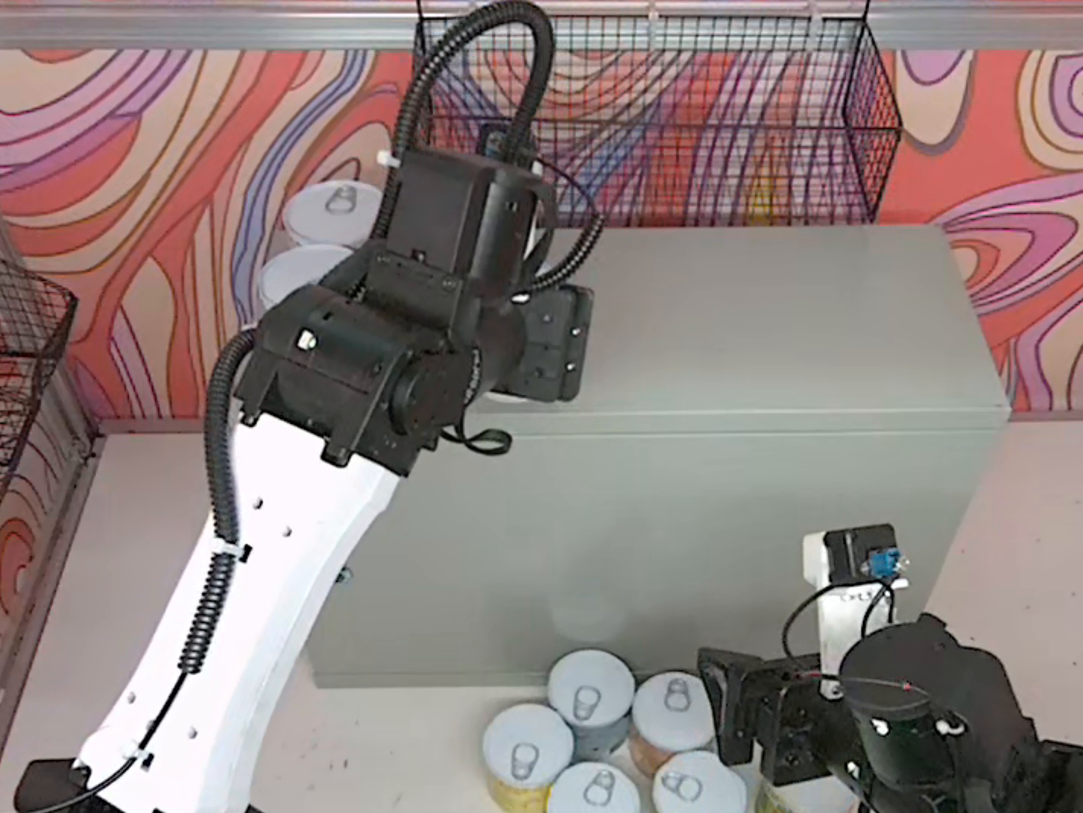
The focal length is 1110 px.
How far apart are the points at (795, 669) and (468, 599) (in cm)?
42.0
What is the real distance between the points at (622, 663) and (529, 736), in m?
0.107
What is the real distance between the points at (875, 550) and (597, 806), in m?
0.386
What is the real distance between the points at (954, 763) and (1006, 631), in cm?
62.1
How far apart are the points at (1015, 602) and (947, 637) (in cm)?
63.2
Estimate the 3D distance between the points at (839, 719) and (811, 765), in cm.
4.1
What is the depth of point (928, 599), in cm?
94.1
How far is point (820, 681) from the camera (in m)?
0.606
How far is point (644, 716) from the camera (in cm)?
94.0
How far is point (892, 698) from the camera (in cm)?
49.5
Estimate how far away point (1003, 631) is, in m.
1.071
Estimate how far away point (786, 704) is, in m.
0.604
